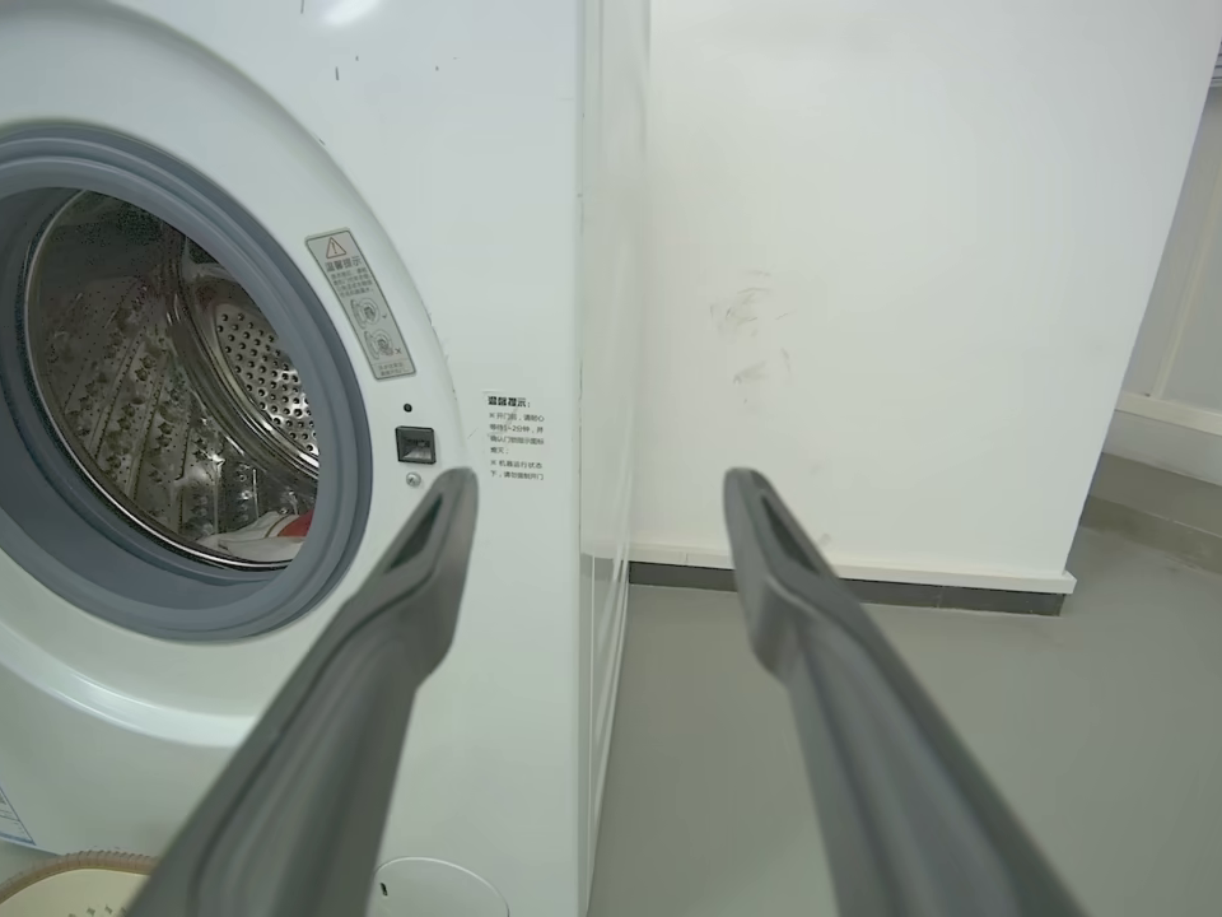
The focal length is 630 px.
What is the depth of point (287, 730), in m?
0.07
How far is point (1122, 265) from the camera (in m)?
0.81
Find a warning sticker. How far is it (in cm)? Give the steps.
Pixel: (336, 252)
Edge pixels: (327, 235), (400, 376)
Size in the image = √((400 − 327)² + (376 − 235)²) = 159 px
Physical size ≈ 8.3 cm
Depth = focal length × physical size / size in the image = 630 × 8.3 / 159 = 32.9 cm
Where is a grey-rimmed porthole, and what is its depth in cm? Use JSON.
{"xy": [127, 364], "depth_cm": 69.4}
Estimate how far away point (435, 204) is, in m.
0.30
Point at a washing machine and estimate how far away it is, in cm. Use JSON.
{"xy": [111, 284], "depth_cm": 66.6}
